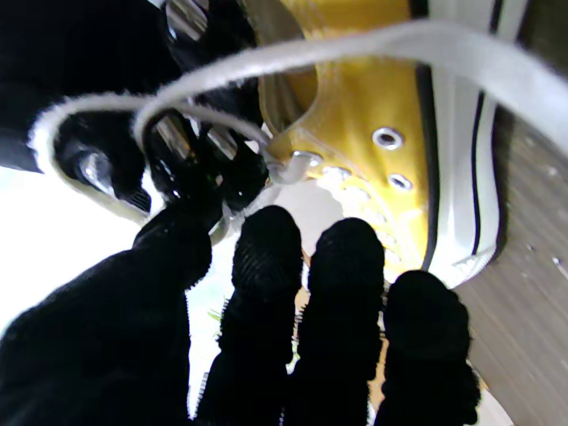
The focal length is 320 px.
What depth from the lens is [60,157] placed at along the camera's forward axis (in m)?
0.112

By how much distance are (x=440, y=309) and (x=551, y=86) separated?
6.4 centimetres

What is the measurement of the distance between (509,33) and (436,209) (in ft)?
0.189

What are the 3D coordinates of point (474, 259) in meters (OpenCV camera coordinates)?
(0.085, 0.022, 0.158)

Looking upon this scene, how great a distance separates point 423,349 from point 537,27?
0.276 feet

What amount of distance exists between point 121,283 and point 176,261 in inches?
0.57

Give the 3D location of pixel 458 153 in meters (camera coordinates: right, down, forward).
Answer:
(0.056, -0.019, 0.114)

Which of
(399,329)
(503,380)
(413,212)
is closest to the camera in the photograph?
(399,329)

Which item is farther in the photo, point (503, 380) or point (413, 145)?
point (503, 380)

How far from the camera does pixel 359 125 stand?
10.1 centimetres

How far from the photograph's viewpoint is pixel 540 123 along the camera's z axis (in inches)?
4.04

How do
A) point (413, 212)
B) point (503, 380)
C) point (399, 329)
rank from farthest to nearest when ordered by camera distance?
point (503, 380), point (413, 212), point (399, 329)

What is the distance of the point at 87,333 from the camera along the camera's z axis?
0.055 meters

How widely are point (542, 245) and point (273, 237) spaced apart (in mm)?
107

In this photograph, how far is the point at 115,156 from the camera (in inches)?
4.42

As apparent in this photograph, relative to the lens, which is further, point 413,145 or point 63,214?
point 63,214

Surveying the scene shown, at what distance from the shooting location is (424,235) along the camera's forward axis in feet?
0.450

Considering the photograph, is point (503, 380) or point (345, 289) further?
point (503, 380)

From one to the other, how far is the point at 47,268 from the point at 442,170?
0.680 meters

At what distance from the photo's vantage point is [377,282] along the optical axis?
9.3 cm

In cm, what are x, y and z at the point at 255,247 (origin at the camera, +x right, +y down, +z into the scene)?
(-0.8, 1.0, 9.1)

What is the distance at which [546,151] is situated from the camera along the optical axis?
10.7 centimetres

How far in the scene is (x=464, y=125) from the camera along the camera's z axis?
106mm
